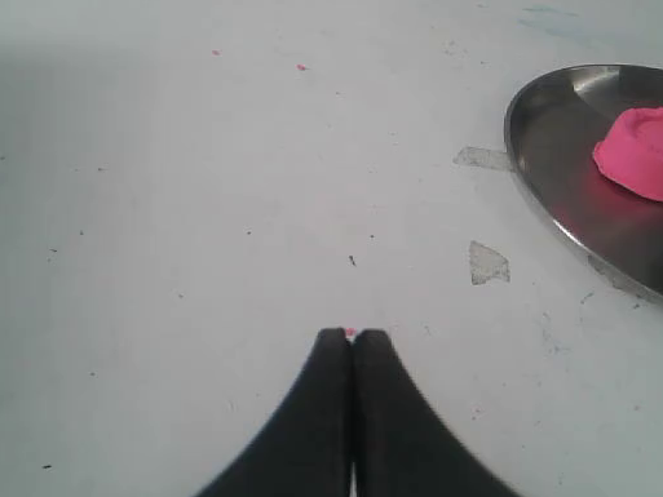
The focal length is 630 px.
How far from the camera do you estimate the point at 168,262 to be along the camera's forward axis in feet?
1.047

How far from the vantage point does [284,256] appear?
33.2 cm

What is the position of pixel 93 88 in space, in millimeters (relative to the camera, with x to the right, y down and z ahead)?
(-156, -105, 417)

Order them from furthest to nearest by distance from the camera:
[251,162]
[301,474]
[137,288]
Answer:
[251,162], [137,288], [301,474]

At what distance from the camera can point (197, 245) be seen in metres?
0.329

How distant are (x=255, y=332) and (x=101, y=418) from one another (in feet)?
0.237

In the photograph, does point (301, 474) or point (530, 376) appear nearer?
point (301, 474)

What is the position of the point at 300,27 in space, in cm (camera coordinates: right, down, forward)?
(-2.6, -18.3, 51.7)

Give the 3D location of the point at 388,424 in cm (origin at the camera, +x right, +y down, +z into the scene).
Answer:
(0.7, 2.3, 8.5)

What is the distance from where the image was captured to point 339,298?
31.7cm

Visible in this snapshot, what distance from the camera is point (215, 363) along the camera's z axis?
0.284 m

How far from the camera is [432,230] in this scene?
359 millimetres

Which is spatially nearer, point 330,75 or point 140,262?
point 140,262

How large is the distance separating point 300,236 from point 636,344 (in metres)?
0.180

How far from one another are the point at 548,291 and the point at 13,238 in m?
0.274

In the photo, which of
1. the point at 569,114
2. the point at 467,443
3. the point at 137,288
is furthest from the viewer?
the point at 569,114

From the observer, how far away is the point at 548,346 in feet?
1.031

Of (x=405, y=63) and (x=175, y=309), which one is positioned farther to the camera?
(x=405, y=63)

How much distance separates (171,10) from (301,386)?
486mm

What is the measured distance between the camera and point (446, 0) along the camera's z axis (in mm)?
599

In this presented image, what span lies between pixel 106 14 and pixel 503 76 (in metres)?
0.316

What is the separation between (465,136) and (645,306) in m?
0.159

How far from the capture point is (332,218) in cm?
35.5
